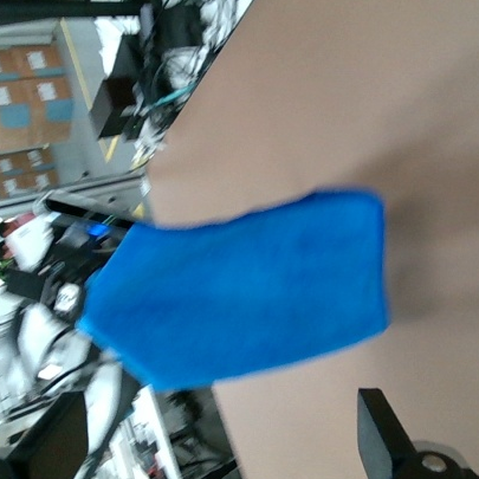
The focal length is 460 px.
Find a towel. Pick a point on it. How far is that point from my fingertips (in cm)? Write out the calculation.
Where the fingertips would meet: at (222, 397), depth ≈ 16.4 cm
Towel: at (250, 295), depth ≈ 33.2 cm
Ahead = object depth - fingertip depth = 33.2 - 16.4 = 16.8 cm
Right of the fingertips ≈ 0.9 cm
Down from the fingertips ≈ -1.4 cm
Distance = sqrt(ahead^2 + right^2 + down^2) = sqrt(16.8^2 + 0.9^2 + (-1.4)^2) = 16.9 cm
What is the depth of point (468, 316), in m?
0.530
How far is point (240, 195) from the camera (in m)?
0.938
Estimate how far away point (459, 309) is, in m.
0.539
